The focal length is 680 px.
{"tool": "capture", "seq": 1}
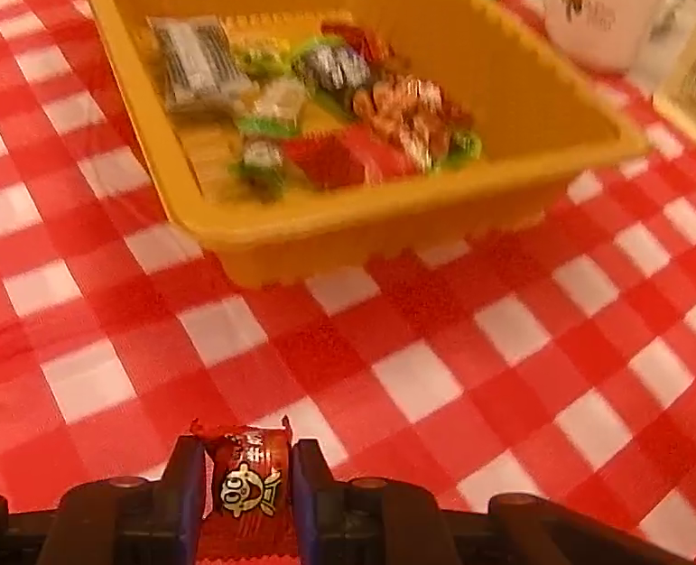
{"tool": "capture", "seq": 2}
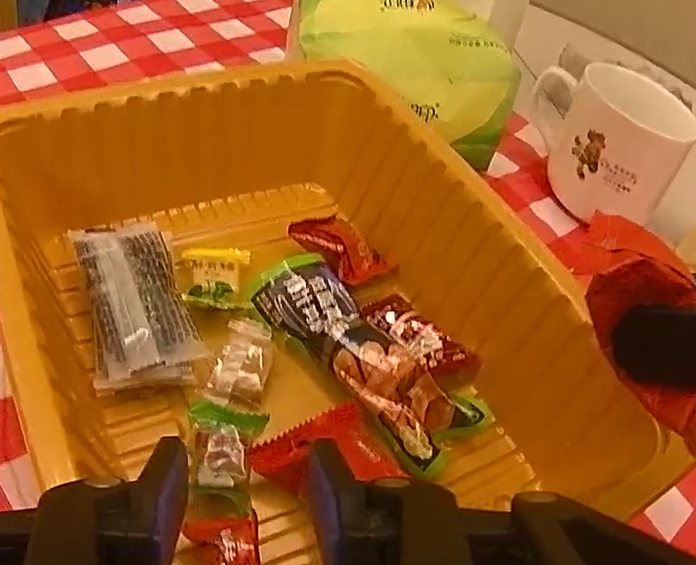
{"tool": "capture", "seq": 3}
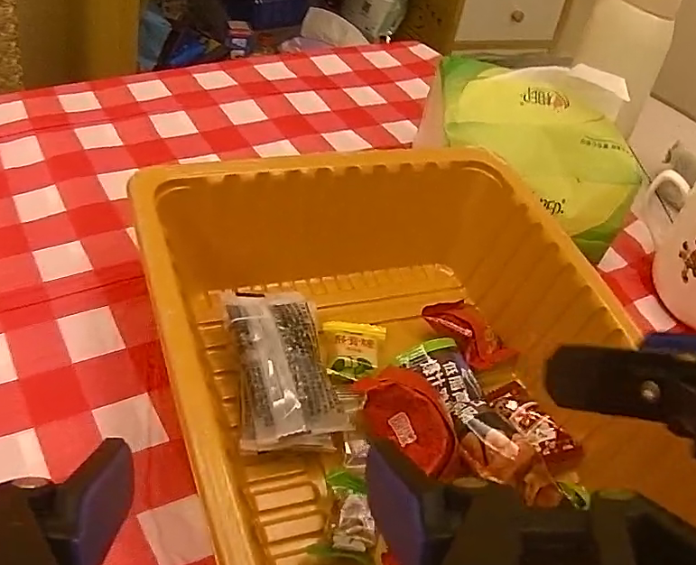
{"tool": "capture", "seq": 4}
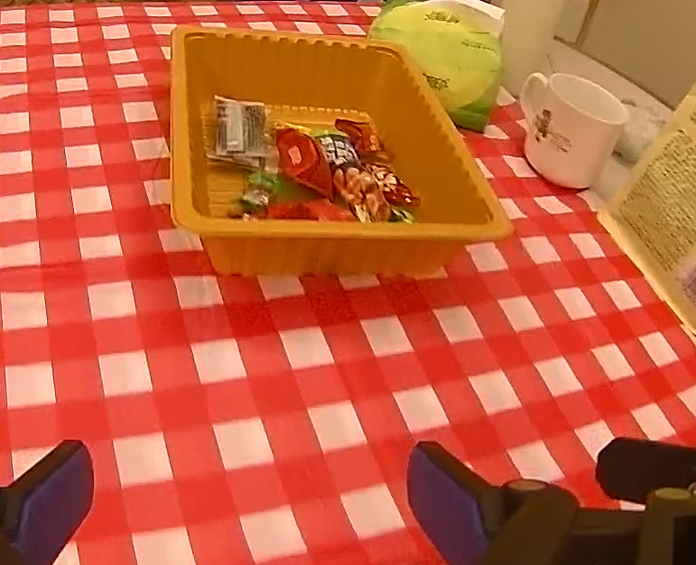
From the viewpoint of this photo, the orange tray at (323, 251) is 16.9 in away.
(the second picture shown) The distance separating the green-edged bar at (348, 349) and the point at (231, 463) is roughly 2.7 in.
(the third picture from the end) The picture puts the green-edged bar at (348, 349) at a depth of 10.9 in.
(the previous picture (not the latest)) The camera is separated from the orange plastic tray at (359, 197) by 14.1 in.
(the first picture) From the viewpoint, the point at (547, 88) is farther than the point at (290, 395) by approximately 3.1 in.
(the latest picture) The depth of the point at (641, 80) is 53.3 in.
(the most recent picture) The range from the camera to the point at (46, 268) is 15.8 in.
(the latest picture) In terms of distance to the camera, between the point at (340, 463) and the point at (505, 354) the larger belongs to the point at (505, 354).
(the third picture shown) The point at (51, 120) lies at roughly 16.8 in from the camera.
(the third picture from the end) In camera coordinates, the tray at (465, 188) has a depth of 11.9 in.
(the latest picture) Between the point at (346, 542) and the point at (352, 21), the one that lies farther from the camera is the point at (352, 21).
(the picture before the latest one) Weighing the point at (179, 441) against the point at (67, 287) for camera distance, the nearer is the point at (179, 441).
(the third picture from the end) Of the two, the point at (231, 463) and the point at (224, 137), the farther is the point at (224, 137).
